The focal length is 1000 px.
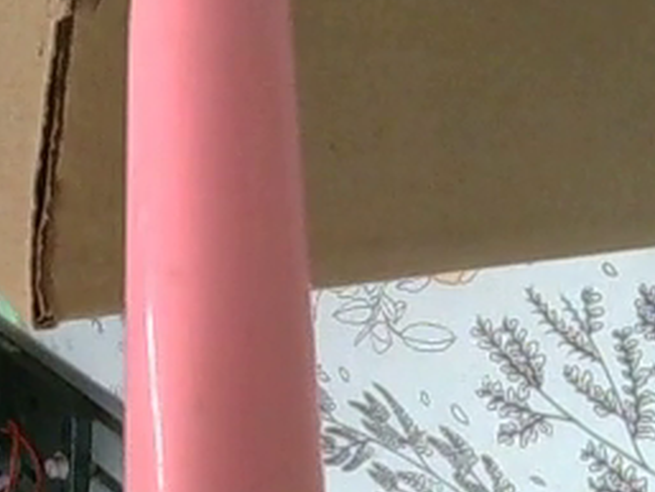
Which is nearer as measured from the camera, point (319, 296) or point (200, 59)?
point (200, 59)

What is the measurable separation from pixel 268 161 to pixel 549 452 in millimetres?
222

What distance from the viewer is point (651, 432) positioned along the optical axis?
0.792 ft

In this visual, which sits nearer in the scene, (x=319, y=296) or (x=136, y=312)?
(x=136, y=312)

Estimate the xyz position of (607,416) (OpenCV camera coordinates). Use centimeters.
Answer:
(6.7, 4.2, 25.0)

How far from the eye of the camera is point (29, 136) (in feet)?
0.335

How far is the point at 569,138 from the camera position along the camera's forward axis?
162mm

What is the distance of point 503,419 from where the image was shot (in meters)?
0.275

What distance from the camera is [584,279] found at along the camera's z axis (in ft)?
0.827

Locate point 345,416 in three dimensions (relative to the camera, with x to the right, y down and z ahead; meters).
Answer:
(0.005, 0.055, 0.323)

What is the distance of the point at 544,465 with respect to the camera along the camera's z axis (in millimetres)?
266

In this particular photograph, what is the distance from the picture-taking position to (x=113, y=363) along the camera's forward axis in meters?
0.436

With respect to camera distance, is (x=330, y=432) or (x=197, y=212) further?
(x=330, y=432)

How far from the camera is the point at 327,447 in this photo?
331 mm

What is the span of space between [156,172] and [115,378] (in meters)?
0.392

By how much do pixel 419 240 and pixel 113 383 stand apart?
0.315m

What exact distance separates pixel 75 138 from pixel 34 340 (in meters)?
0.419

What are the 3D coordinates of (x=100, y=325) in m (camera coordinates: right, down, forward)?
(-0.102, 0.036, 0.440)

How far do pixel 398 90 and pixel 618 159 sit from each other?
5.5 centimetres

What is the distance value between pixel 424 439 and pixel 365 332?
38mm

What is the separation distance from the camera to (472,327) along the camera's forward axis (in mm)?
280
